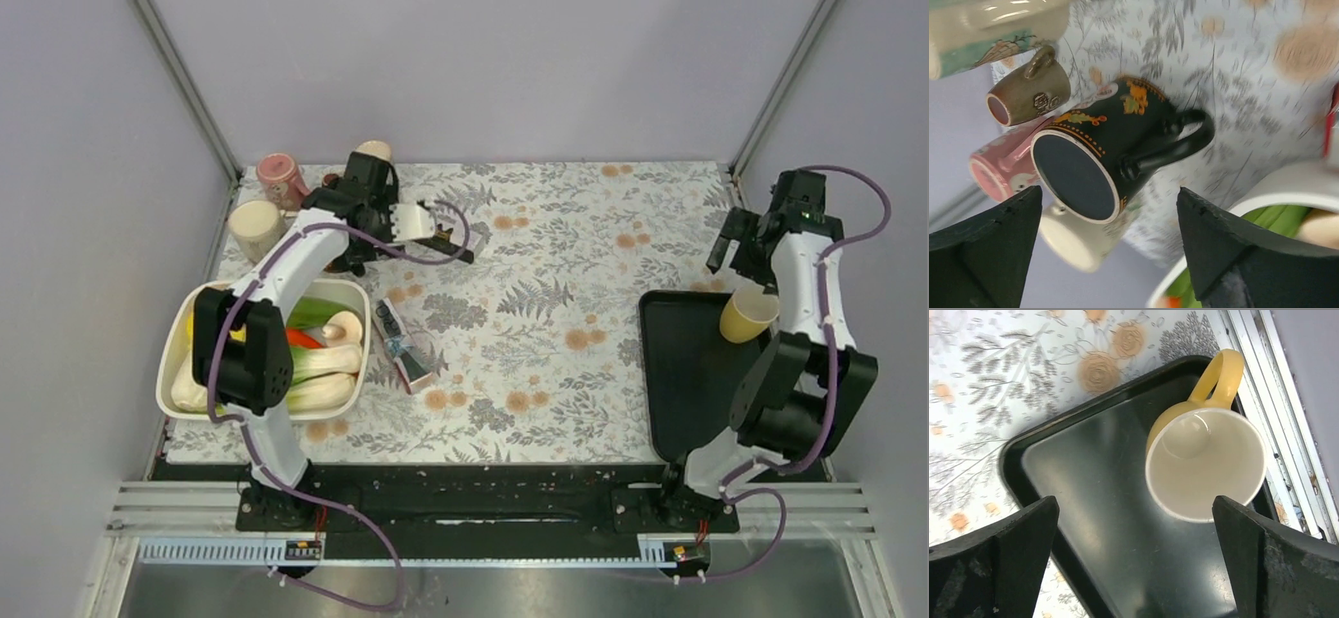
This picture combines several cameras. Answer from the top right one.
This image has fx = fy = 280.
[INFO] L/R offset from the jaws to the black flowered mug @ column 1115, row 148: Right: 0.4 cm
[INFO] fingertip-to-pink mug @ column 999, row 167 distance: 24.4 cm
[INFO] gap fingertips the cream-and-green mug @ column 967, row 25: 17.3 cm
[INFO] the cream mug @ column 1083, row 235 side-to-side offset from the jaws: Left: 3.2 cm
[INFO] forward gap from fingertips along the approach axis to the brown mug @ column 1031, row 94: 17.0 cm
